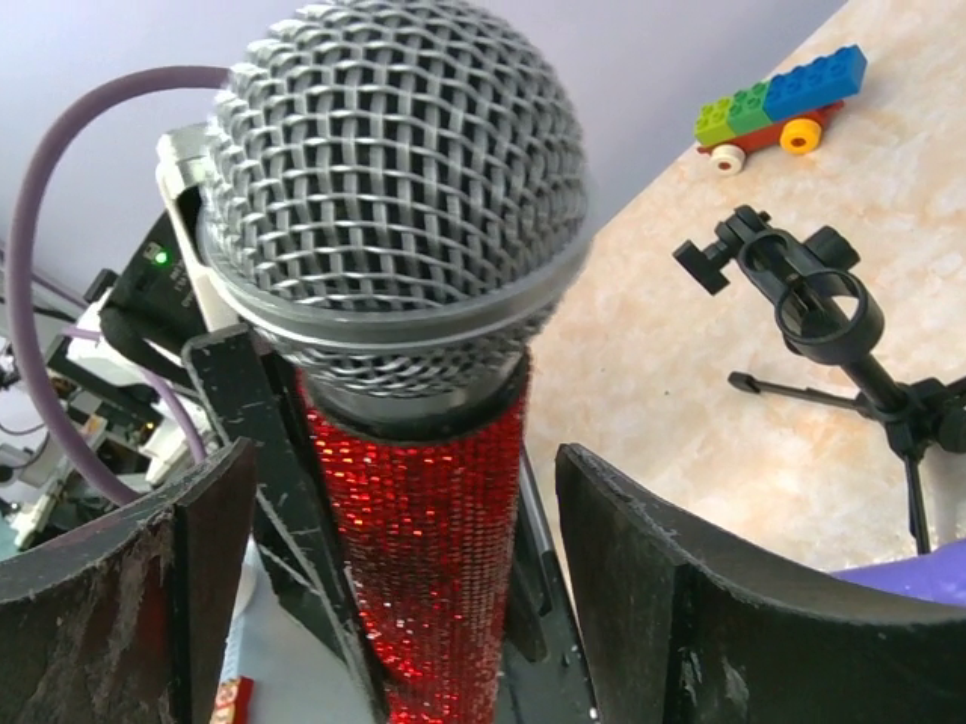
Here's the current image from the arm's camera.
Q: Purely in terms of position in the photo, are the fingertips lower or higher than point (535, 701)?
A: higher
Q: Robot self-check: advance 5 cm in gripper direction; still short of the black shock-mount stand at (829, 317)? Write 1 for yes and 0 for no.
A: 1
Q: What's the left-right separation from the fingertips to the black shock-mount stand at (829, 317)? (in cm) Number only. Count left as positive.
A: -14.0
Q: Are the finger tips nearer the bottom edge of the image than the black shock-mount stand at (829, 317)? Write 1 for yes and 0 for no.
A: 1
